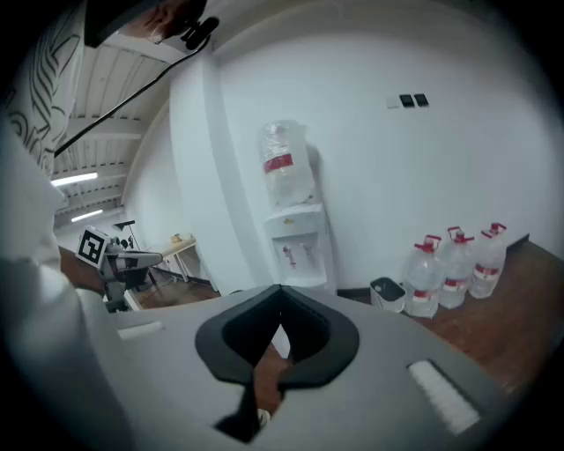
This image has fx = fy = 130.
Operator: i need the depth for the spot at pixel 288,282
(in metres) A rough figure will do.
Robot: 0.75
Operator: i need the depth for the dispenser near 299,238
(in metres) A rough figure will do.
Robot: 0.68
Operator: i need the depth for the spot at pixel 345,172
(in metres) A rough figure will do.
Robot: 0.75
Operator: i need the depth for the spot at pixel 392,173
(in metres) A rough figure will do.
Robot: 0.64
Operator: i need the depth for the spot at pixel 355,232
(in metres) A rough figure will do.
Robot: 0.82
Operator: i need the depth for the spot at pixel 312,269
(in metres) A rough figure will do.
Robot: 0.70
